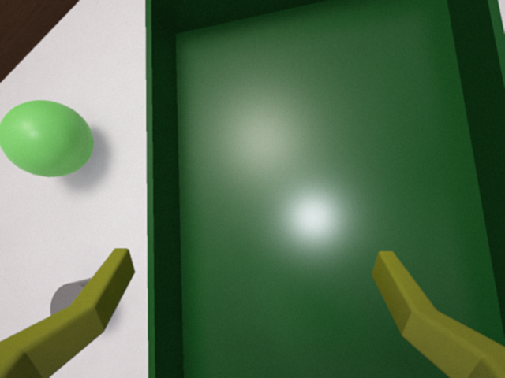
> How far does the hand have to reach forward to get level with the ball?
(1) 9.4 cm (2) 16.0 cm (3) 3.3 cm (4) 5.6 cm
(1) 9.4 cm
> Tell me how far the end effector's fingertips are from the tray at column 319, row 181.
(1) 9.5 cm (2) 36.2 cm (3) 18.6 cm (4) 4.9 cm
(1) 9.5 cm
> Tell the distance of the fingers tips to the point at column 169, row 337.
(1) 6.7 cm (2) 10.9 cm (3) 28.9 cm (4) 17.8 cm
(2) 10.9 cm
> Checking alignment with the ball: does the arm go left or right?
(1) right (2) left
(2) left
